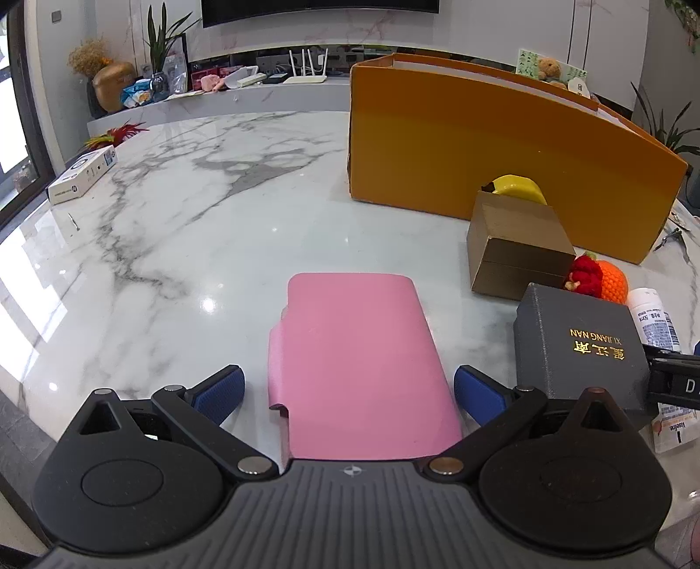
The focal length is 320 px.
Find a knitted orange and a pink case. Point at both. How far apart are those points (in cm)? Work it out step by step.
Knitted orange: at (616, 289), depth ≈ 13.6 cm
Pink case: at (355, 374), depth ≈ 12.1 cm
Gap in the image plane ≈ 15.6 cm
Depth gap = 13.6 - 12.1 = 1.5 cm
Straight-line distance = sqrt(gap in the image plane^2 + depth gap^2) = sqrt(15.6^2 + 1.5^2) = 15.7 cm
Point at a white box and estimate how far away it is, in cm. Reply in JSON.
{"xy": [88, 168], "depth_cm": 33.4}
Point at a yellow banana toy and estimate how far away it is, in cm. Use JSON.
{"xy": [516, 186], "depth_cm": 18.4}
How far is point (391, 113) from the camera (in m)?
0.199
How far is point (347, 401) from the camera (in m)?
0.112
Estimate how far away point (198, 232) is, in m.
0.236
